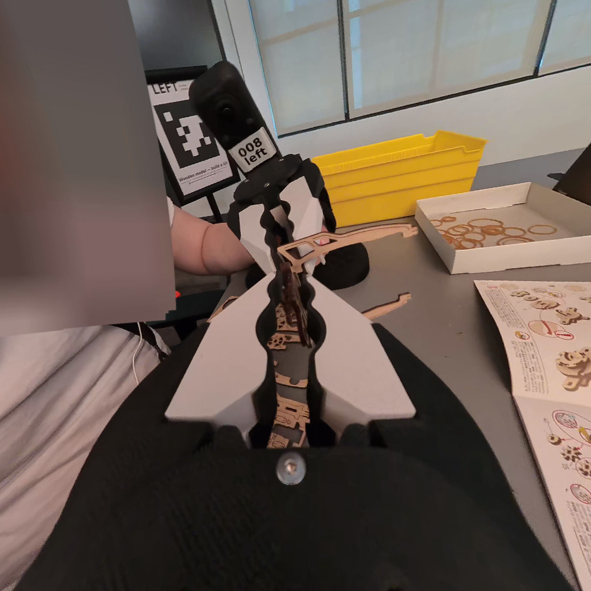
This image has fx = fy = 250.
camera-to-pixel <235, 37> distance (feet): 7.0
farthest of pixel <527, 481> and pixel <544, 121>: pixel <544, 121>
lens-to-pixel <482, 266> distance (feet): 1.0
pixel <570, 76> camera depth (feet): 6.7
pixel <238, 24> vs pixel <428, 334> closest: pixel <428, 334>
